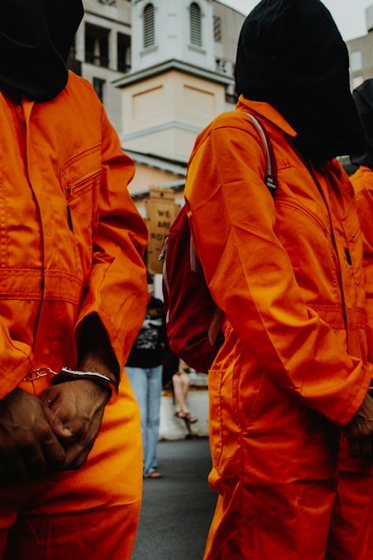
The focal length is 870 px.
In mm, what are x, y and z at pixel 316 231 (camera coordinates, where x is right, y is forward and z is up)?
(367, 2481, 140)

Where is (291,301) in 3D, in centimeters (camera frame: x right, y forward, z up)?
(27, 226, -5)

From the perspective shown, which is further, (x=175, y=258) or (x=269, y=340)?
(x=175, y=258)

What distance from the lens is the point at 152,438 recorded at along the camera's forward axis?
8581 millimetres

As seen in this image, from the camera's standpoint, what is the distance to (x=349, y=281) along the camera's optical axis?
255cm

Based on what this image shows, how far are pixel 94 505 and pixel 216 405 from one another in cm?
76

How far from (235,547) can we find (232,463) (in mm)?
202

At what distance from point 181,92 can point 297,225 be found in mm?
28872

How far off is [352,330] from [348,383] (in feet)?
0.97

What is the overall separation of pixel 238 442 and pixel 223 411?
11 cm

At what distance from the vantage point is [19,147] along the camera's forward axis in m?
1.85

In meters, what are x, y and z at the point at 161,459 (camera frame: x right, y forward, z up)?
(-0.33, 11.33, -2.24)

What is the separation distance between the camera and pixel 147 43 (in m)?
32.0

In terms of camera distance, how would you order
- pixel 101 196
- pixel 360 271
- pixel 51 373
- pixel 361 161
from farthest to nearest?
pixel 361 161
pixel 360 271
pixel 101 196
pixel 51 373

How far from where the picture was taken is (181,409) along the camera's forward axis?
1424cm

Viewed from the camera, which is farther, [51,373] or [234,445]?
[234,445]

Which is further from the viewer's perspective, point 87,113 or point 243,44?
point 243,44

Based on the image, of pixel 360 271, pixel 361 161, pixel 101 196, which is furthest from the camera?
pixel 361 161

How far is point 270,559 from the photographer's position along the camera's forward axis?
225cm

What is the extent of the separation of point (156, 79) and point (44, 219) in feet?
98.6

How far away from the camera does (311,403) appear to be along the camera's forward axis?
222 centimetres

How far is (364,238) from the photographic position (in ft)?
9.81

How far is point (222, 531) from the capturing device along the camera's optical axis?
235cm
